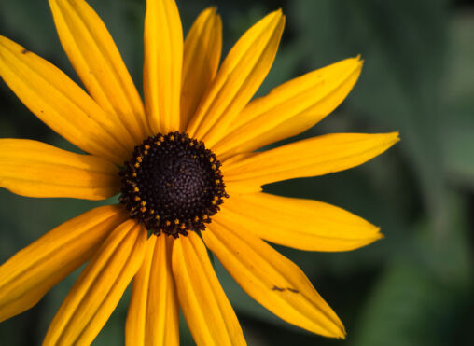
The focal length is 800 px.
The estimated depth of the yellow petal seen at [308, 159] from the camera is 11.9 cm.
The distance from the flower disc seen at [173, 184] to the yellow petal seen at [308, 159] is 2.1 cm.
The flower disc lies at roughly 11.5 cm from the camera.
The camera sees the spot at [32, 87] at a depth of 11.0 cm.
